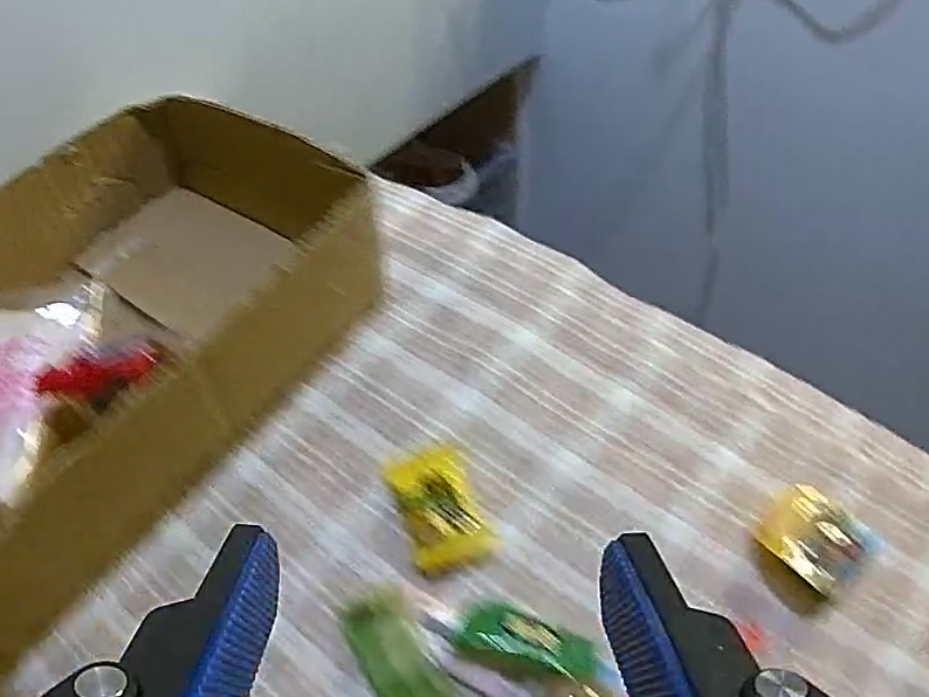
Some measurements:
> How wide do my fingers need to spread to hold the small packaged snack at (x=431, y=491)? Give it in mm.
25
> how far away is the cardboard box at (x=301, y=269) from the small packaged snack at (x=431, y=491)
Give it in mm.
92
